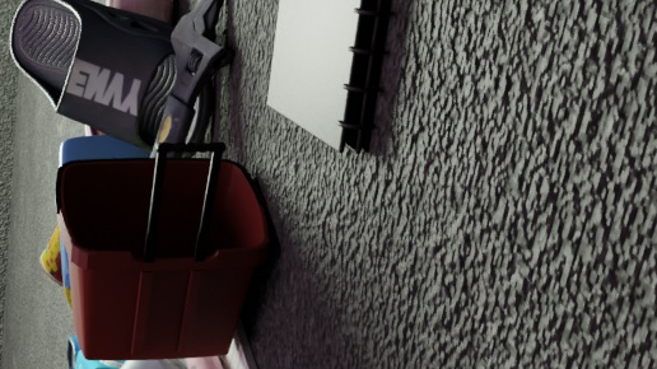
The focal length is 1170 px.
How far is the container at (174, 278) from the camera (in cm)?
82.0
